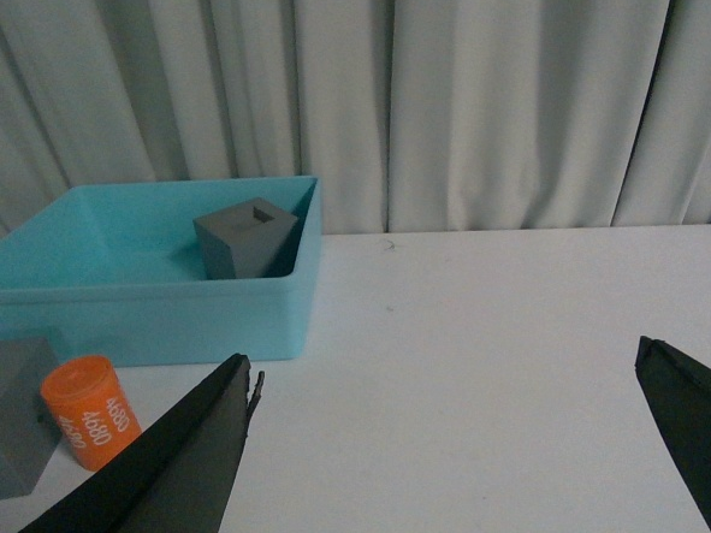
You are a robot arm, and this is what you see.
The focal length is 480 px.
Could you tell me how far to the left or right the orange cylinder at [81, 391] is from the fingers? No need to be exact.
Left by 23cm.
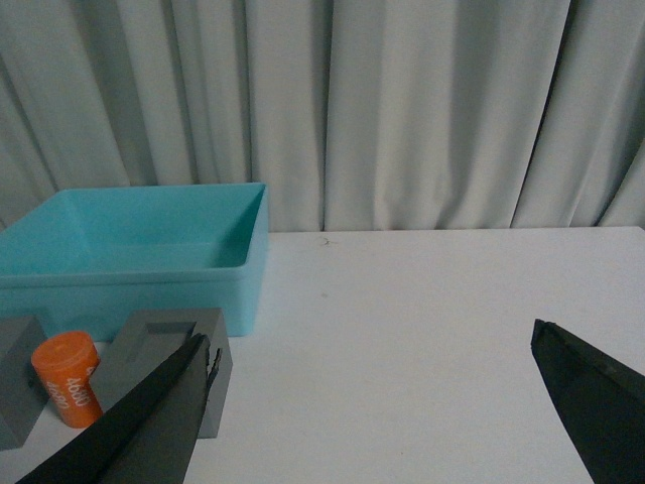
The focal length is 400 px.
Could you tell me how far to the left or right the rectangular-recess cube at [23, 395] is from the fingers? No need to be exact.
Left by 29cm.
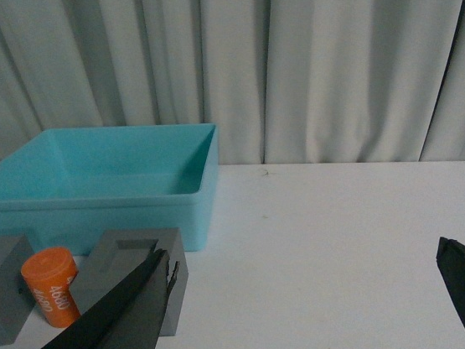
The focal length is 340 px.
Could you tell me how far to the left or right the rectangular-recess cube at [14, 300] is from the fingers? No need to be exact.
Left by 29cm.
